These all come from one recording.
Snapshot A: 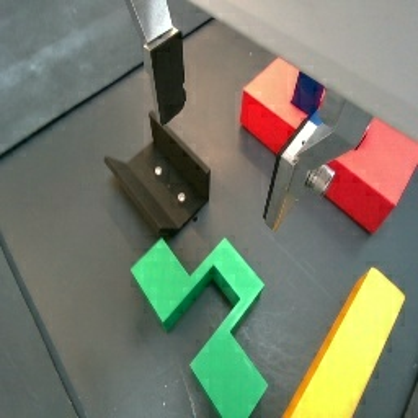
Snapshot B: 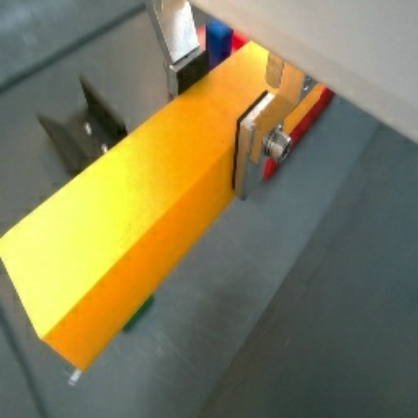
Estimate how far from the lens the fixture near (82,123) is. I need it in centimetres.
43.5
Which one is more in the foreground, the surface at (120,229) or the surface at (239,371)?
surface at (120,229)
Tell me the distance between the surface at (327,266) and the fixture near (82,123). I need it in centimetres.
41.2
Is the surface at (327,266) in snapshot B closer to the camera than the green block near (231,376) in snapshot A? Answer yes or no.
No.
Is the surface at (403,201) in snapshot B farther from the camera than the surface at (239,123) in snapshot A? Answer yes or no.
No.
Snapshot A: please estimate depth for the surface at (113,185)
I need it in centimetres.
37.5
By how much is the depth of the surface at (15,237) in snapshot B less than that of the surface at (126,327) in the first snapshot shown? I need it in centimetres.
18.5
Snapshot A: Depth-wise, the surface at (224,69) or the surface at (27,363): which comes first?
surface at (27,363)
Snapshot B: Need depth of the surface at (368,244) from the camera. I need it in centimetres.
27.9
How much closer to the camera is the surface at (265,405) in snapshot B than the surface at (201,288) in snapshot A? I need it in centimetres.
7.3
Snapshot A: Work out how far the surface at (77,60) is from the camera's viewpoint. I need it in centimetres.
44.4
